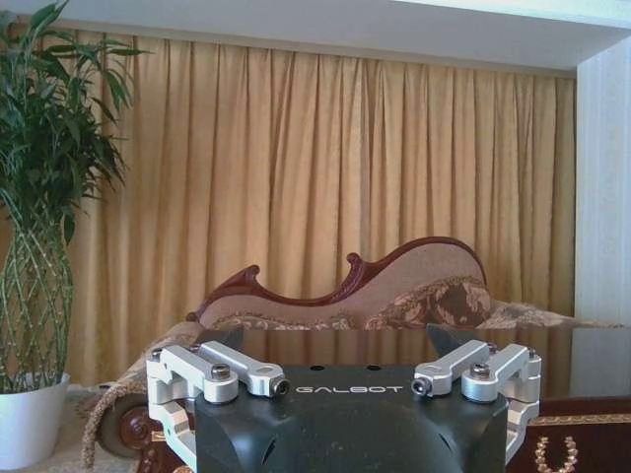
Camera distance of pixel 39,230? Use meters.
=> Somewhere near 1.81 m.
Does the camera see pixel 104,187 from a shorter distance than pixel 105,169? Write 1 for yes and 0 for no.
=> 0
Please estimate how far pixel 39,230 lies from pixel 104,187. Use meters.
=> Around 0.72 m.
Which is more close to camera, pixel 498,168 or pixel 392,33?
=> That's pixel 392,33.
How far into the scene is pixel 343,260, counting from the camera? Use meters.
=> It's about 2.62 m away.
